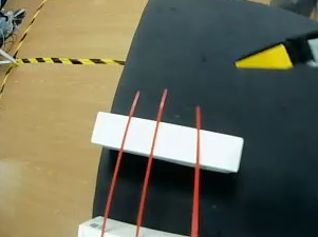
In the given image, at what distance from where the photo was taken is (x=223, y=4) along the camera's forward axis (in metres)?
0.600

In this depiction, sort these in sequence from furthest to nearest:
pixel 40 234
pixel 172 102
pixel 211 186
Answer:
1. pixel 40 234
2. pixel 172 102
3. pixel 211 186

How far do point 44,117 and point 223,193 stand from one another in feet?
4.594

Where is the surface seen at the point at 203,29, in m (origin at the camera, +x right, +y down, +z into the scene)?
(0.113, -0.254, 0.581)

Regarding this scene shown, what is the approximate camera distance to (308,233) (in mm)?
401

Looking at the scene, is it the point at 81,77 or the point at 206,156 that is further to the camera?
the point at 81,77

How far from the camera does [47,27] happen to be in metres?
1.714

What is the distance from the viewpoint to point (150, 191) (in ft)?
1.591

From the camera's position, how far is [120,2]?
1642 mm

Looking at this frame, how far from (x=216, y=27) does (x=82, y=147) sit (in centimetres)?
109.2

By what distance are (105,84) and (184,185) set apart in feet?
3.662

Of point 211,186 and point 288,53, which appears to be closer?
point 288,53

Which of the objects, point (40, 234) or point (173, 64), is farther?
point (40, 234)

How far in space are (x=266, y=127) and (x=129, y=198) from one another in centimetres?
36.5

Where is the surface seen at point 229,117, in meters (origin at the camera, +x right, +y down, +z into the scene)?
(0.164, -0.005, 0.506)

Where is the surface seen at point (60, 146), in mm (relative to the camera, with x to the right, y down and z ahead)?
(-657, 165, 1380)

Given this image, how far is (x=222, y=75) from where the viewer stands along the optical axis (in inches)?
21.13

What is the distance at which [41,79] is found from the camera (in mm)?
1556

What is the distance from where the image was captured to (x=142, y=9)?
5.195 feet

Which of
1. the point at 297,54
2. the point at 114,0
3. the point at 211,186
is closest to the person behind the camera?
the point at 297,54

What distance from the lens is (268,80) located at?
1.701 feet

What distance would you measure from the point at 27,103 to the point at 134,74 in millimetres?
1360

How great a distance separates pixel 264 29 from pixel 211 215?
0.530m
